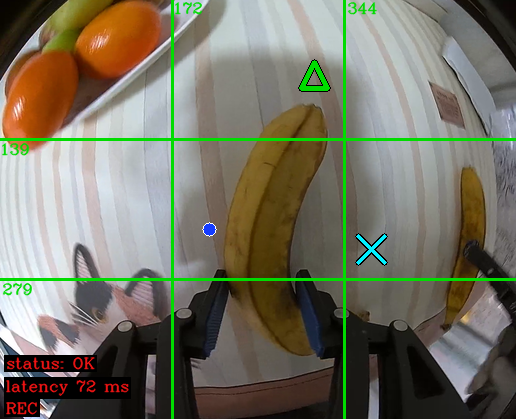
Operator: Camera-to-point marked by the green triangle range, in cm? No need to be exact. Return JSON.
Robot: {"answer_cm": 13}
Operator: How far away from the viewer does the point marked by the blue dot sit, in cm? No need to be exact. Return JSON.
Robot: {"answer_cm": 13}
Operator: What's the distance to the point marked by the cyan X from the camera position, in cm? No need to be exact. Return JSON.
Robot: {"answer_cm": 14}
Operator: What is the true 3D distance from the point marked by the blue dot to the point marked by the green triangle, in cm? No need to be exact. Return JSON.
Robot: {"answer_cm": 14}
